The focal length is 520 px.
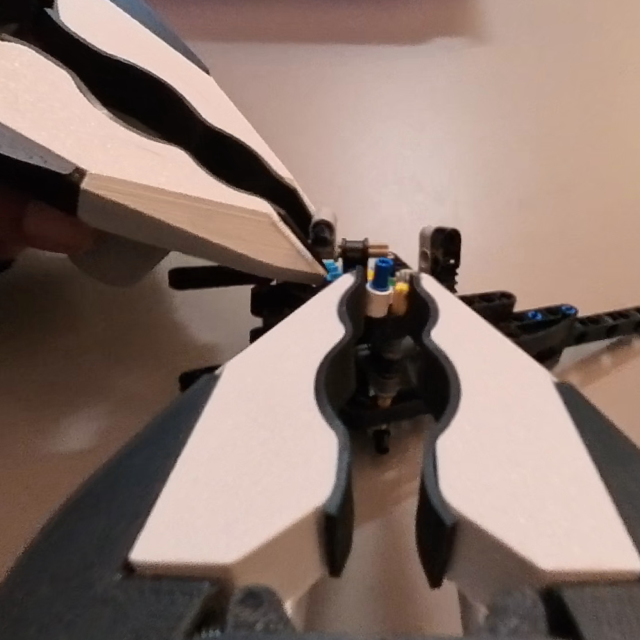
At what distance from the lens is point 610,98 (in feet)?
0.861

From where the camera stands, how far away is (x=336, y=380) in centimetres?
10.1

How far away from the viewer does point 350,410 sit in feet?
0.548

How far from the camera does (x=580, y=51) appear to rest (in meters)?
0.278

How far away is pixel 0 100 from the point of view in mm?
125

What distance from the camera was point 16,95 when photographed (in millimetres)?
127

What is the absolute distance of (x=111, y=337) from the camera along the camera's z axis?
0.728ft

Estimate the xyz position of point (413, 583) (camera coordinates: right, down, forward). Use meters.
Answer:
(0.034, 0.091, 0.174)

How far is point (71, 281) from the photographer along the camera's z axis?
0.234m

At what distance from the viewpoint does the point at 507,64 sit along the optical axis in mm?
276
